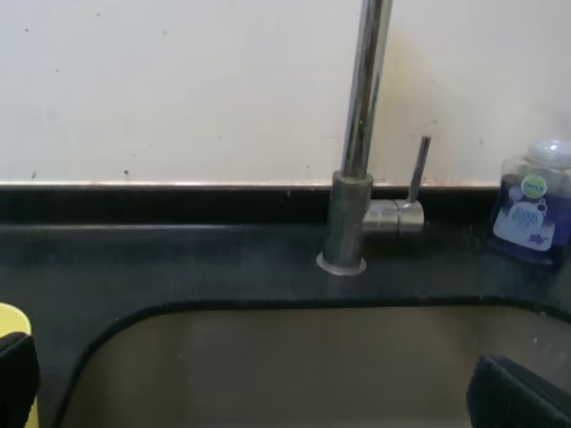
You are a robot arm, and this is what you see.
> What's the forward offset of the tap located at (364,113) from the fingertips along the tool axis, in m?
roughly 0.258 m
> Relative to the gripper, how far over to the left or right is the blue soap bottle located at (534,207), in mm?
right: 229 mm
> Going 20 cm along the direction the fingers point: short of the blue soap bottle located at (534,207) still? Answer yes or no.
yes
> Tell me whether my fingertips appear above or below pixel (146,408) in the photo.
above
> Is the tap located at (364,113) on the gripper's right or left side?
right
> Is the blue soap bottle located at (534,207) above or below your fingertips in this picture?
above
